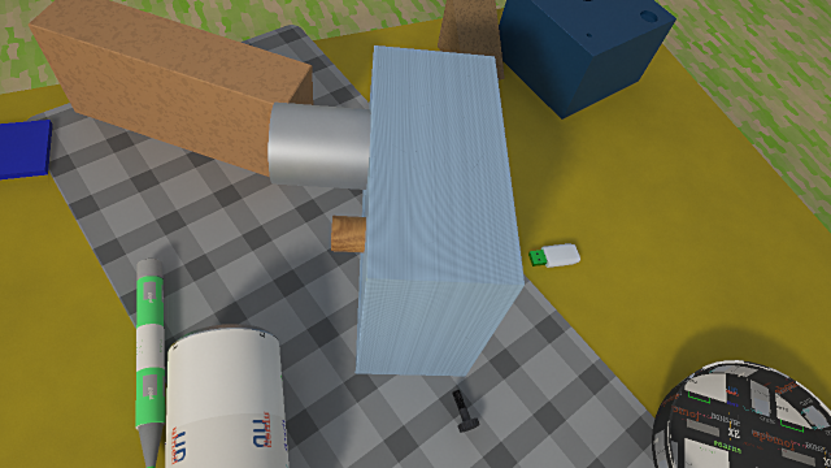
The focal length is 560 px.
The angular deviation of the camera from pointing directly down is 33°.
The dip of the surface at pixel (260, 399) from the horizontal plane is 42°.
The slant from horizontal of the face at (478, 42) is 50°.
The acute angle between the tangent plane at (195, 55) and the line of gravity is 90°.
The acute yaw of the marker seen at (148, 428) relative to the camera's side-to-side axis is 76°.
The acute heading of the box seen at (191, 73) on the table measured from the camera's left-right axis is 17°.
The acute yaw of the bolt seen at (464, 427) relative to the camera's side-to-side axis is 71°.
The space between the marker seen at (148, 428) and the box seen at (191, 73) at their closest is 10 centimeters.
